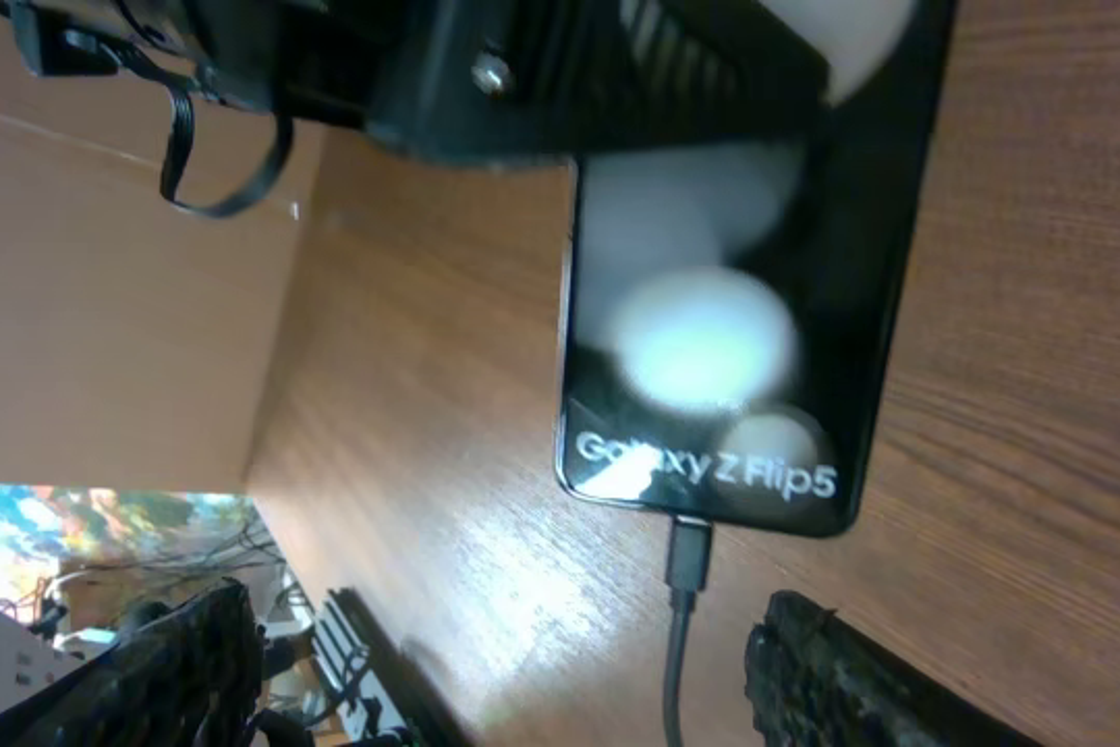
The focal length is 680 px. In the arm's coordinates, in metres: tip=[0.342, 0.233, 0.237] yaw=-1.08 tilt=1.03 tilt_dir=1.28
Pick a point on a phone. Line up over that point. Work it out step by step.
Phone: pixel (741, 241)
Going straight down, the gripper lands at: (1019, 560)
Gap right in the picture ≈ 0.006 m (measured in the arm's xy plane; from this camera angle, the point appears left of the landing spot)
Gap up in the picture ≈ 0.072 m
Picture right, in the arm's axes = (cos(yaw), sin(yaw)) = (cos(-1.08), sin(-1.08)) = (0.471, -0.882)
Picture up, in the arm's axes = (-sin(yaw), cos(yaw)) = (0.882, 0.471)
Move = gap right × picture right + gap up × picture up = 0.006 × (0.471, -0.882) + 0.072 × (0.882, 0.471) = (0.066, 0.029) m
New position = tip + move = (0.342, 0.233) + (0.066, 0.029) = (0.408, 0.262) m
Distance to move = √(0.066² + 0.029²) = 0.072 m
Lined up before the move (within 0.02 m)? 0.072 ≥ 0.02, so no
